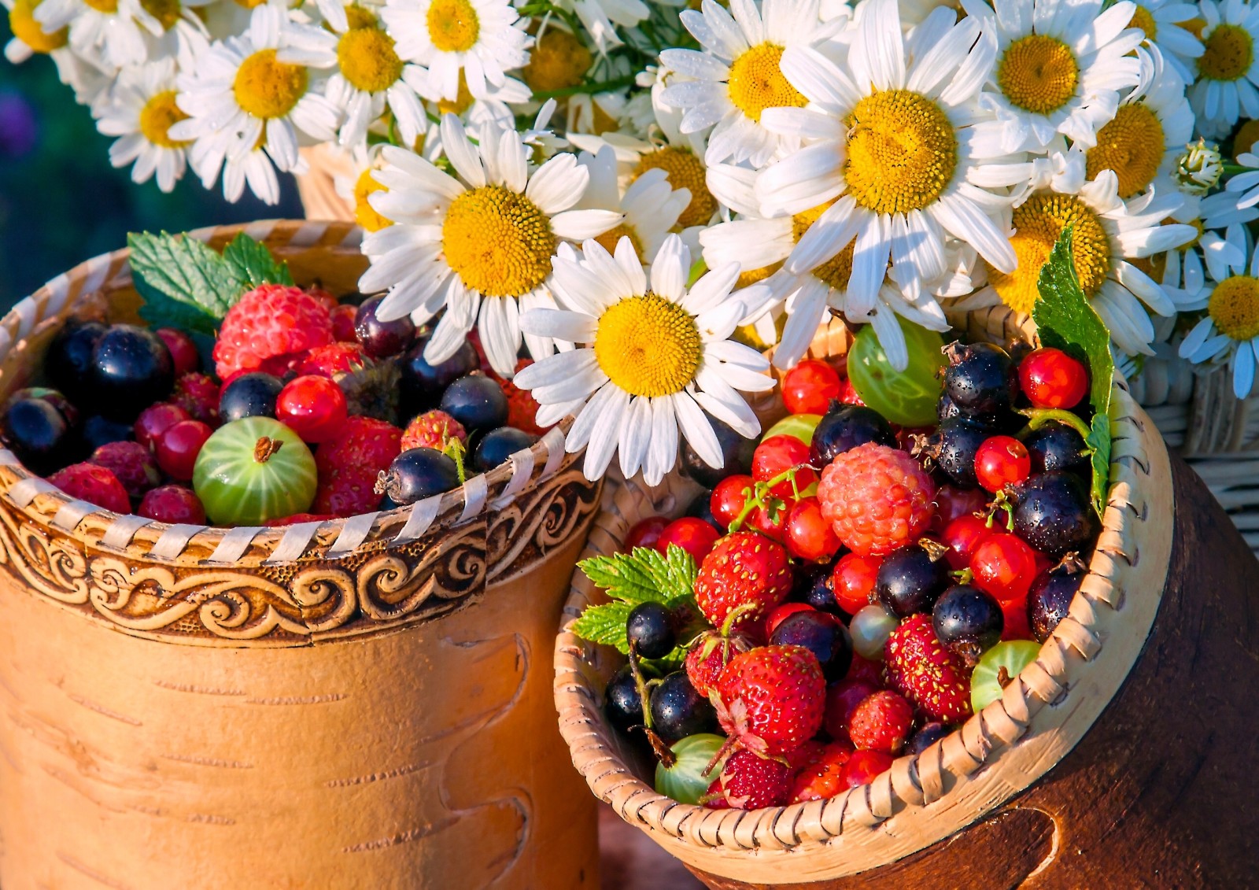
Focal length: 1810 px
What's the depth of the yellow flower center near <898, 151> in this frame?
Answer:
It's roughly 302 mm from the lens.
If I'm looking through this camera, how far away is the mint leaf near <1084, 345>?
Answer:
Approximately 307 mm.
What depth would a depth sensor at the camera report for the black currant berry near <817, 640>?
Answer:
Estimated at 306 mm.
The mint leaf near <1084, 345> is how far from the red raspberry near <876, 499>?
Answer:
About 44 mm, straight-line.
The spot at <234, 559> closer than 200 mm to the lens?
Answer:
no
Estimate the camera's range to the white daisy flower near <475, 238>.
Answer:
That's 322 mm.
Distance from camera to the red raspberry near <876, 499>: does it exceed 220 mm?
Answer:
yes
Tell me how far into the scene the spot at <202, 721> sits, measured from the camera.
Answer:
Around 305 mm.
